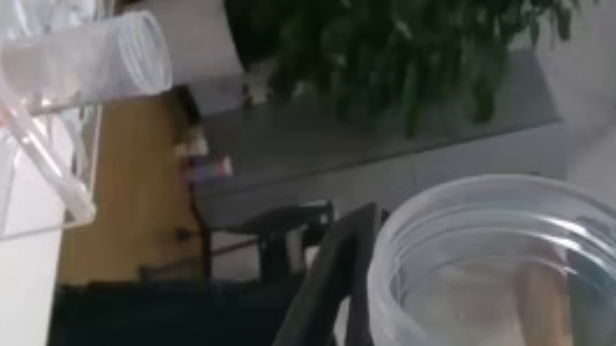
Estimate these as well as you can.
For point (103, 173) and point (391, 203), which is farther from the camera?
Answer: Point (391, 203).
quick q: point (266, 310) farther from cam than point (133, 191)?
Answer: Nope.
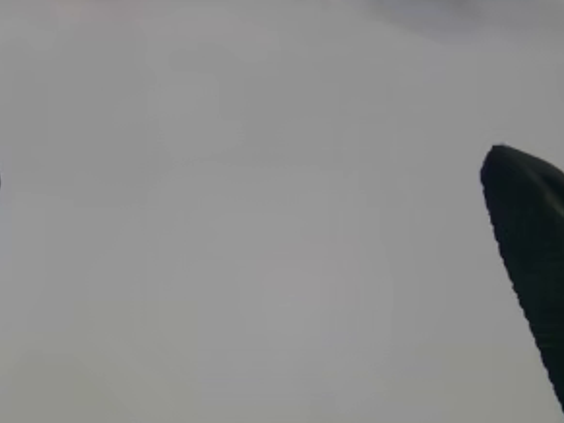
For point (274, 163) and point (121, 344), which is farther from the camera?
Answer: Point (274, 163).
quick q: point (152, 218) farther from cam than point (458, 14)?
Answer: Nope.
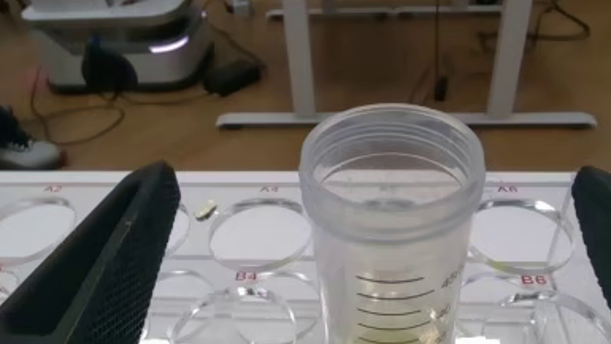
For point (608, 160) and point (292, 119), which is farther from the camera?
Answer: Point (292, 119).
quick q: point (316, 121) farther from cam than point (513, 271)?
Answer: Yep.
